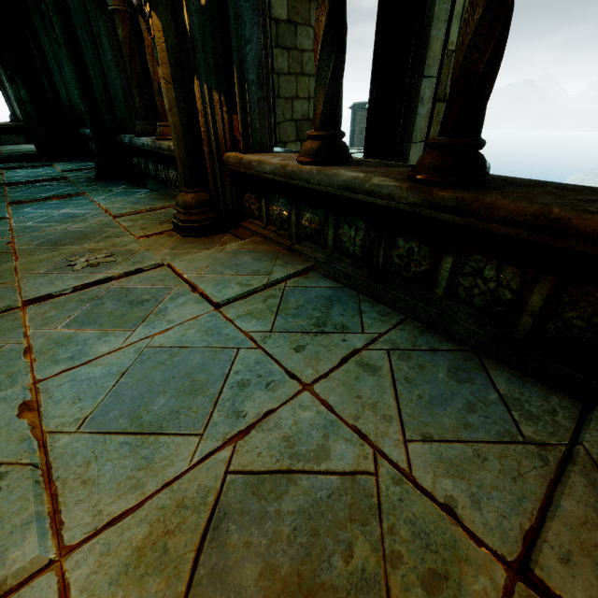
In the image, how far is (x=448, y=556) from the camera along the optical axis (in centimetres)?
90

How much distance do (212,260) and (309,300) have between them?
1030mm

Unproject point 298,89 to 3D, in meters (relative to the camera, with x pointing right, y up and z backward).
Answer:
(-0.01, 5.46, -7.78)

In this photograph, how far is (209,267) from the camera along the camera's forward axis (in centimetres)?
249

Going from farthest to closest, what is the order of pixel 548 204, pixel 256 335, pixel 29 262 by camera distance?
pixel 29 262 > pixel 256 335 > pixel 548 204

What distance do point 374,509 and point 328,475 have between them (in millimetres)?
184

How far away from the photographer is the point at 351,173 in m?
1.92

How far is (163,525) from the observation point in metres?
0.97

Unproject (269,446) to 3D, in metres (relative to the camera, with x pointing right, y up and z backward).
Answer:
(-0.12, -0.59, -1.20)

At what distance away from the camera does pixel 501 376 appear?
151cm

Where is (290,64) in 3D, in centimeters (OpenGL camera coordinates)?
(-22, 578, -736)

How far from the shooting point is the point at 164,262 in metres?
2.74

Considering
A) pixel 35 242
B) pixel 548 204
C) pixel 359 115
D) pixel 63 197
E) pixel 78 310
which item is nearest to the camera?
pixel 548 204

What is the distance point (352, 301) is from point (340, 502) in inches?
51.0

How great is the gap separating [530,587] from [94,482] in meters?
1.42

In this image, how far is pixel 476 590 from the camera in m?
0.84

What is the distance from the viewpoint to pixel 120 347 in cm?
171

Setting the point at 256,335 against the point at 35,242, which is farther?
the point at 35,242

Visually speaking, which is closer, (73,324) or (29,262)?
(73,324)

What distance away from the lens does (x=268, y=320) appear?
192 centimetres

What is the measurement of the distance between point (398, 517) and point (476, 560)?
229 mm

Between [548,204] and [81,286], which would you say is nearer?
[548,204]

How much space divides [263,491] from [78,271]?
7.73 ft
